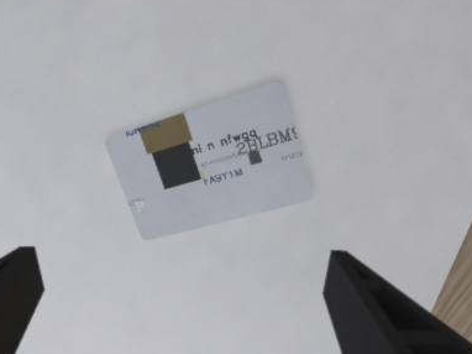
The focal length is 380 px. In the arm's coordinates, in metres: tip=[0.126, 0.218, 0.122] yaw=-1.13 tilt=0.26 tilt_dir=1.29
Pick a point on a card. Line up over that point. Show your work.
Card: at (211, 164)
Going straight down, the gripper lands at: (221, 195)
Gap right in the picture ≈ -0.005 m
Gap up in the picture ≈ 0.016 m
Picture right, in the arm's axes = (cos(yaw), sin(yaw)) = (cos(-1.13), sin(-1.13)) = (0.427, -0.904)
Picture up, in the arm's axes = (-sin(yaw), cos(yaw)) = (0.904, 0.427)
Move = gap right * picture right + gap up * picture up = -0.005 * (0.427, -0.904) + 0.016 * (0.904, 0.427) = (0.012, 0.011) m
Goal = tip + move = (0.126, 0.218) + (0.012, 0.011) = (0.138, 0.229) m
Length of the move = sqrt(0.012^2 + 0.011^2) = 0.016 m
Lined up to begin with (within 0.02 m)? 0.016 < 0.02, so yes
